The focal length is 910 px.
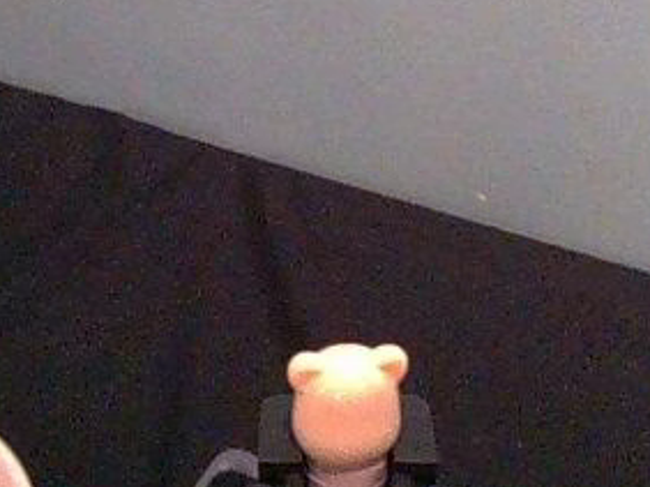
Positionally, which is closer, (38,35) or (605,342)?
(605,342)

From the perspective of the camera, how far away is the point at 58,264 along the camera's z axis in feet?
1.52

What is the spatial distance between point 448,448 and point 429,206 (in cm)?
17.9

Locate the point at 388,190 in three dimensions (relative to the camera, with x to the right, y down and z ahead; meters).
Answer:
(0.036, -0.032, 0.528)

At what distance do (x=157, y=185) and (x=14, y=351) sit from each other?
0.464 ft

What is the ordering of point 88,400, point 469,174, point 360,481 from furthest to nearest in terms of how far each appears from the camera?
point 469,174, point 88,400, point 360,481

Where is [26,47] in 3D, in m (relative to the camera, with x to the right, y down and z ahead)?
(-0.205, -0.135, 0.607)

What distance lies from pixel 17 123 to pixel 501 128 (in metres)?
0.31

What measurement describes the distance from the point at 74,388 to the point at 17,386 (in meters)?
0.03

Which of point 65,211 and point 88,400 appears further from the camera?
point 65,211

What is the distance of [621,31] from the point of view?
0.42 m

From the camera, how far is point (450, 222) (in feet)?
1.62

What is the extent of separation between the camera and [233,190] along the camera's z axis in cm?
51.8

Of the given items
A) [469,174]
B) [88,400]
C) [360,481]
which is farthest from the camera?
[469,174]

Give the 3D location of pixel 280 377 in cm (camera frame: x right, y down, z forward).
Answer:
(-2.0, 5.7, 40.2)

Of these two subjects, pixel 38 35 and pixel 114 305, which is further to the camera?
pixel 38 35

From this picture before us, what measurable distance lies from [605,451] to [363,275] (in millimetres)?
141

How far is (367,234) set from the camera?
48.5 cm

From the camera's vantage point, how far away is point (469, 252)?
473 mm

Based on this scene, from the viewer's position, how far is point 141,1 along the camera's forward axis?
538 mm

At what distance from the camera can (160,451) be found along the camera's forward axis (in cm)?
37.1

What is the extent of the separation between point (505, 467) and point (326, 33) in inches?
9.69

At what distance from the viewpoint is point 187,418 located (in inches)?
15.10
